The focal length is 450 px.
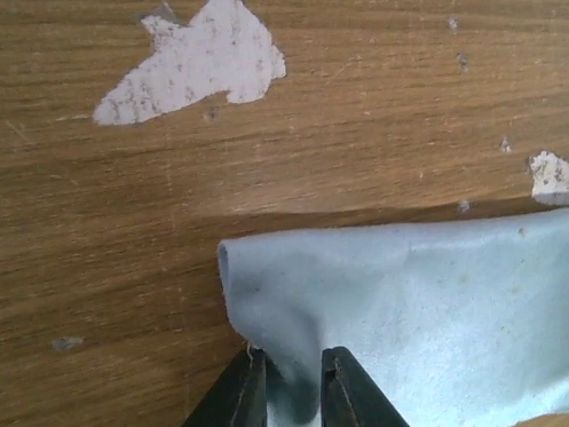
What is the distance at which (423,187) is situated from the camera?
0.10 metres

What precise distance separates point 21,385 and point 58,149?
4.3 cm

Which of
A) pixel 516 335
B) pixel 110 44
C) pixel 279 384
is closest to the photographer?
pixel 110 44

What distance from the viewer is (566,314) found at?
0.12m

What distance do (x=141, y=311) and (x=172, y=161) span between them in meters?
0.03

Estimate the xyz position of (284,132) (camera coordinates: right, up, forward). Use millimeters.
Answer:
(0, 16, 86)

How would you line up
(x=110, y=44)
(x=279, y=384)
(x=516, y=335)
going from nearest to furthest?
(x=110, y=44) < (x=279, y=384) < (x=516, y=335)

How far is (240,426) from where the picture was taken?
0.205 ft

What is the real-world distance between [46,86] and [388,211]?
7.0 centimetres

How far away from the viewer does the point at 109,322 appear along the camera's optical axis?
83 millimetres

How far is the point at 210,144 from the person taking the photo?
82 mm

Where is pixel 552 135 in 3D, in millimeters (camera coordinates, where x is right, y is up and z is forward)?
(68, 20, 112)

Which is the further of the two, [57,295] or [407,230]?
[407,230]

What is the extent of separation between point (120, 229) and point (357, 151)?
0.05 meters

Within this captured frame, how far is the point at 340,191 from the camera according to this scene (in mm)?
94

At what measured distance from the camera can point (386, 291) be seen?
0.10 m

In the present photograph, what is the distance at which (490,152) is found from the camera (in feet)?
0.35

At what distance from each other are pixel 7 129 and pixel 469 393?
122 millimetres

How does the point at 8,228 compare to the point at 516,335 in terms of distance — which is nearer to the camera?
the point at 8,228

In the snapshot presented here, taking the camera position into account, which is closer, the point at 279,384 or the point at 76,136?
the point at 76,136

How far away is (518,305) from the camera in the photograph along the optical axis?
0.12 metres

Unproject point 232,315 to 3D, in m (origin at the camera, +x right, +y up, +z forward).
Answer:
(-0.010, -0.021, 0.091)
